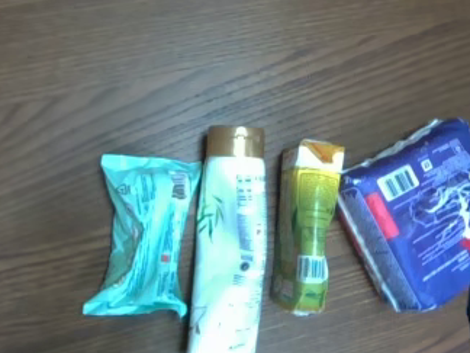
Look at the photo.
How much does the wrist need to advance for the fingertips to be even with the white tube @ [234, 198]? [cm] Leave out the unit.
23.5
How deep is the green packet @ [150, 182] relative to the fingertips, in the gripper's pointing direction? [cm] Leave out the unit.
24.9
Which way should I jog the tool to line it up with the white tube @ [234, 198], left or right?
right
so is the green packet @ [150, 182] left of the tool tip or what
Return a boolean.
true
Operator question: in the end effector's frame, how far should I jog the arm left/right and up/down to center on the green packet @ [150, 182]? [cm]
5.3 left / 14.8 down
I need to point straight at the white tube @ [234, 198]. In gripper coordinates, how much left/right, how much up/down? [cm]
1.5 right / 15.4 down
